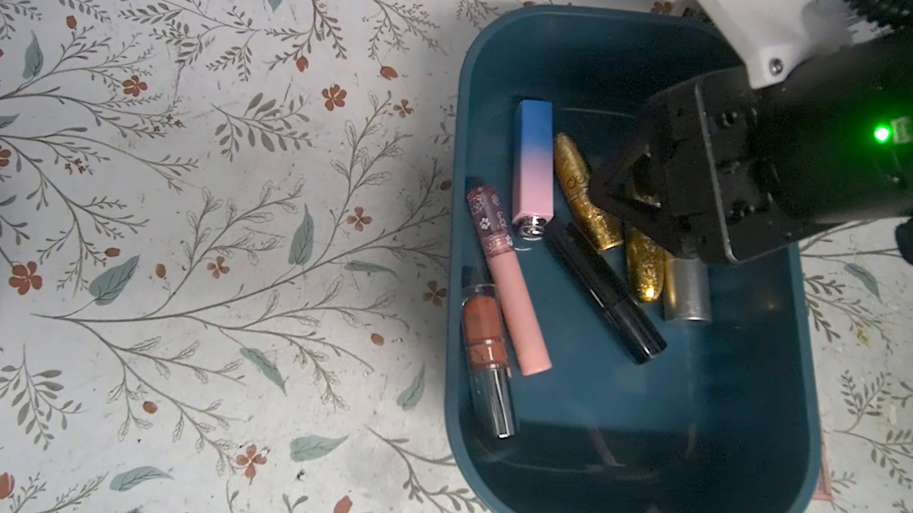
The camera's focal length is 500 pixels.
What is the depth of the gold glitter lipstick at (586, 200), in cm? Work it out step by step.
Actual span ≈ 6.7 cm
Opposite edges: (554, 143), (612, 247)
Apparent span = √((612 - 554)² + (247 - 143)²) = 119 px
Distance = focal length · actual span / apparent span = 500 · 6.7 / 119 = 28.2 cm
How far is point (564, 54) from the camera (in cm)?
28.8
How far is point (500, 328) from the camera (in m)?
0.268
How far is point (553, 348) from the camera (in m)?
0.283
